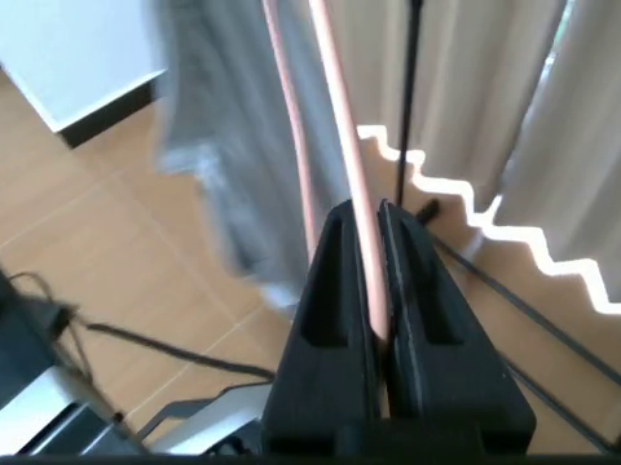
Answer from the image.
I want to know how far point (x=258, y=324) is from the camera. Approximately 3.9 ft
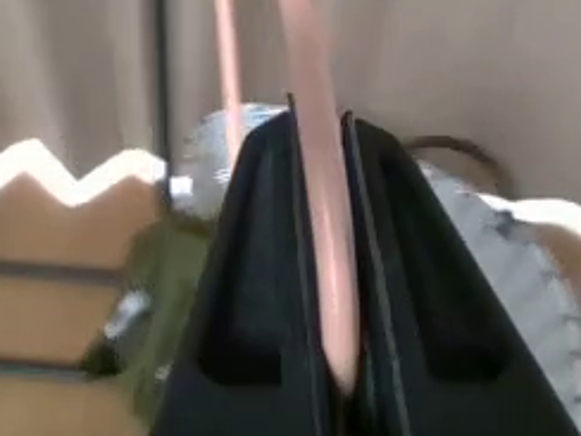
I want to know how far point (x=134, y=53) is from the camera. Approximately 3.4 ft
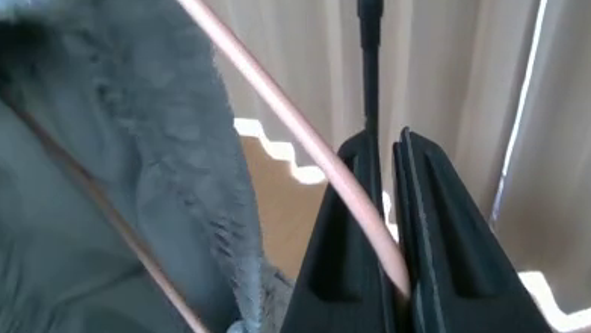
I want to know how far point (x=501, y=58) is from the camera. Approximately 2.5 ft
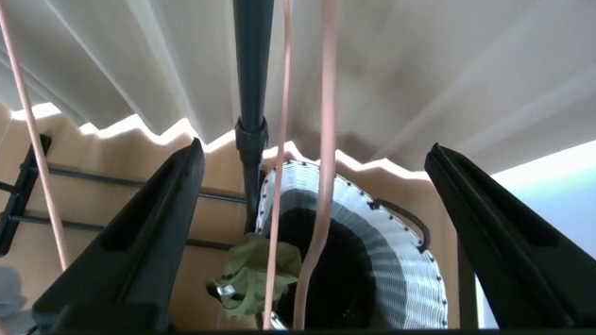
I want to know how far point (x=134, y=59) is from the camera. Approximately 2.0 ft
